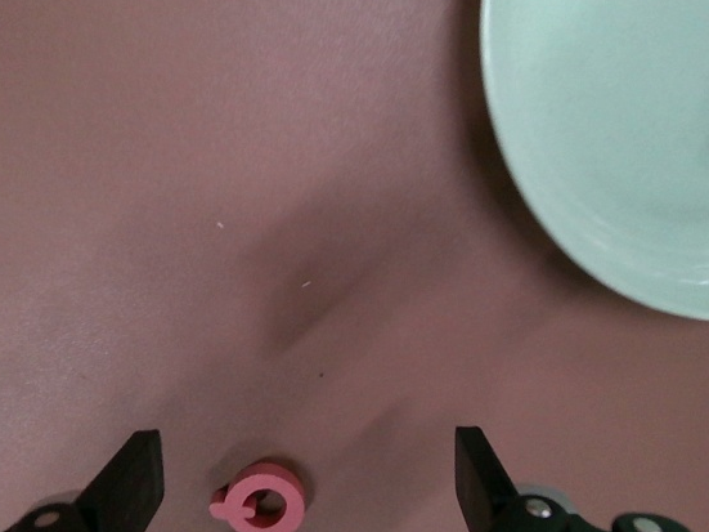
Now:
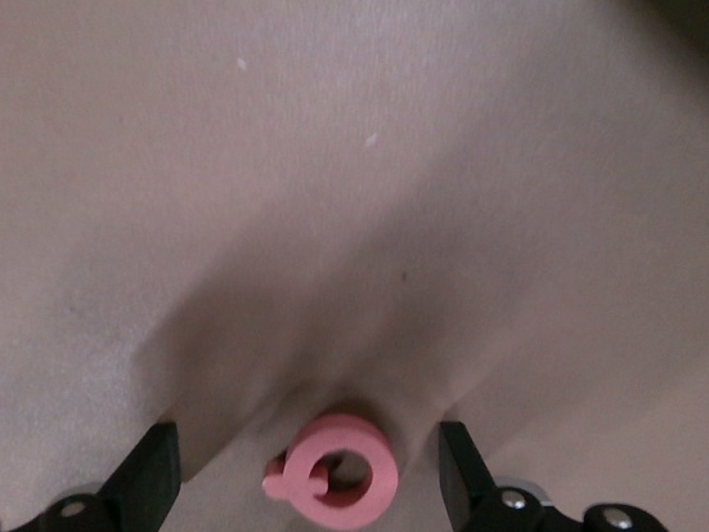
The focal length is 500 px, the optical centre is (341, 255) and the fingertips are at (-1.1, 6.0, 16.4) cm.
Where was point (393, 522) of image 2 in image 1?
out of view
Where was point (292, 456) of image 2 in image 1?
[232, 490]
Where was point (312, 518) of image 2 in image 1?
out of view
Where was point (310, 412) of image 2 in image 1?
[247, 461]
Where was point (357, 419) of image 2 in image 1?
[280, 469]
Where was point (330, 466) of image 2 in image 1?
[257, 499]
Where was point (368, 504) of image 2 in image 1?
[282, 526]
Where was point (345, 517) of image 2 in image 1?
out of view
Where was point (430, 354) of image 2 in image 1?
[336, 430]
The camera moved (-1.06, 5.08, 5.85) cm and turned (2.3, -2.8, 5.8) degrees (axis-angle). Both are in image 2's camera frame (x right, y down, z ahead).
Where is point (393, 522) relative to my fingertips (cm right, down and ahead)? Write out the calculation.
In image 1: out of view, so can't triangulate
Estimated depth ≈ 15.4 cm
Right of the camera = (x − centre x) × depth ÷ focal length = (393 − 341) × 15.4 ÷ 500 = 1.6 cm
Down from the camera = (y − centre y) × depth ÷ focal length = (522 − 255) × 15.4 ÷ 500 = 8.2 cm
Offset = (right, down, depth) − fingertips = (1.6, 8.2, 15.4) − (-1.1, 6.0, 16.4) = (2.7, 2.2, -1.0) cm
Is that point where the fingertips would close? no
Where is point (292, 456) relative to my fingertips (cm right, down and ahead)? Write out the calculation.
In image 1: (232, 490)
Lens distortion: small
Without the rotation = (232, 490) rotated by (-2.3, 2.8, -5.8) degrees = (281, 522)
Shift in y = 522 − 456 = 66 px
Pixels from centre = 522 − 255 = 267 px
Depth = (focal length × move down − pixels from centre × move ahead) ÷ shift = (500 × 5.08 − 267 × 5.85) ÷ 66 = (2540 − 1561.95) ÷ 66 = 978.05 ÷ 66 = 14.8 cm
Right of the camera = (x − centre x) × depth ÷ focal length = (292 − 341) × 14.8 ÷ 500 = -1.5 cm
Down from the camera = (y − centre y) × depth ÷ focal length = (456 − 255) × 14.8 ÷ 500 = 5.9 cm
Offset = (right, down, depth) − fingertips = (-1.5, 5.9, 14.8) − (-1.1, 6.0, 16.4) = (-0.4, -0.1, -1.6) cm
Is that point where the fingertips would close? yes
